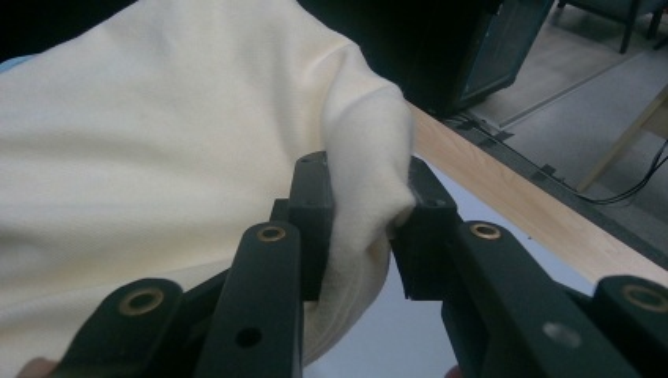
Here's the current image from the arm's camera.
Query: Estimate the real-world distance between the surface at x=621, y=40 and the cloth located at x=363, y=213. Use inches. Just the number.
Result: 143.1
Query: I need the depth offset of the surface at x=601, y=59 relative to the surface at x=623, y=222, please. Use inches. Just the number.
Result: 42.9
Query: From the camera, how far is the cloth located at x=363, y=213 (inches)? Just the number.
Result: 3.1
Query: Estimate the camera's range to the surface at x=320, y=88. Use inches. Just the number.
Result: 5.6
